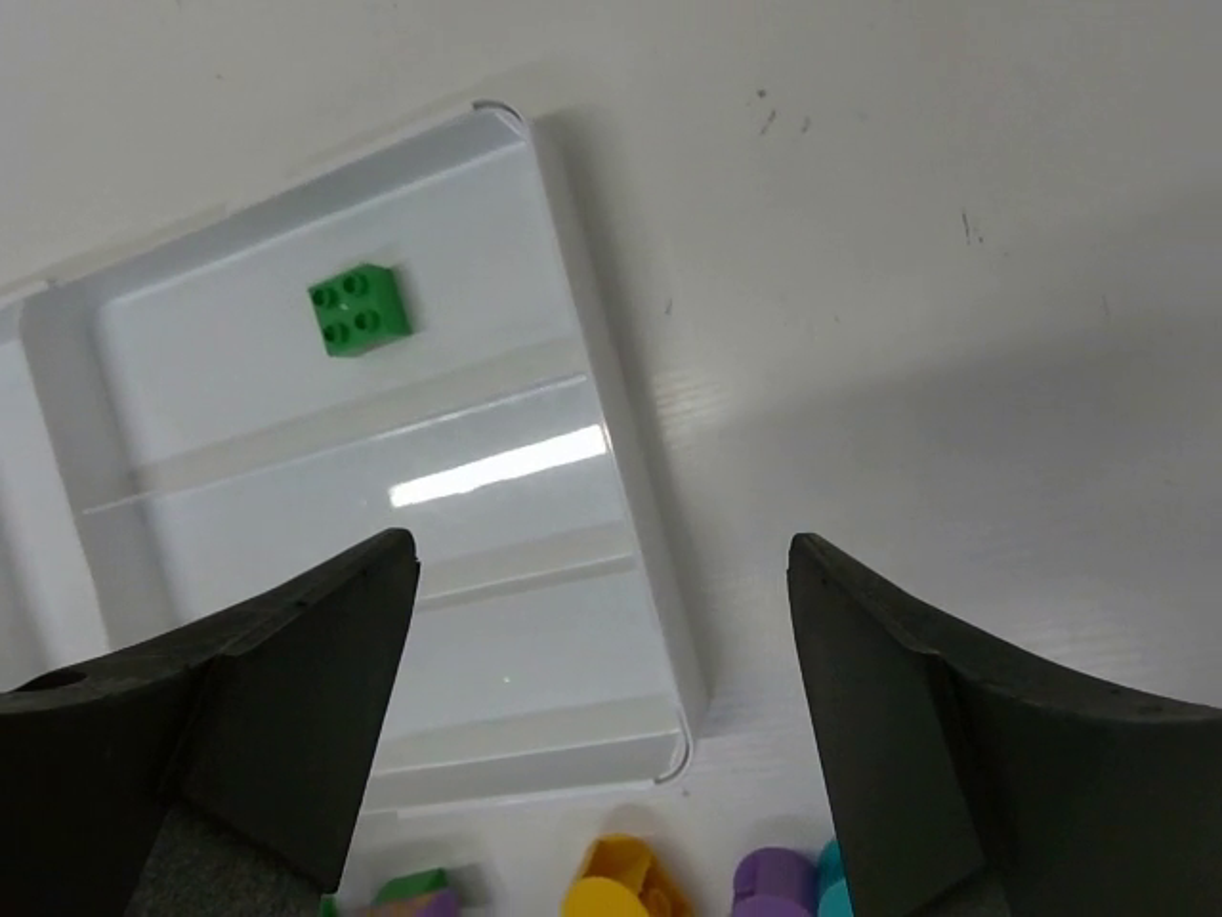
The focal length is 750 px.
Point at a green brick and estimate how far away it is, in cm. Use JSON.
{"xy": [358, 304], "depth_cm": 31.6}
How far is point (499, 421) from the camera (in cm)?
32.7
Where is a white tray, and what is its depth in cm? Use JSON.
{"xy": [193, 457], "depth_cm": 36.8}
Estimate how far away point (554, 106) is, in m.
0.310
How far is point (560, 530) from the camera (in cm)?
32.5
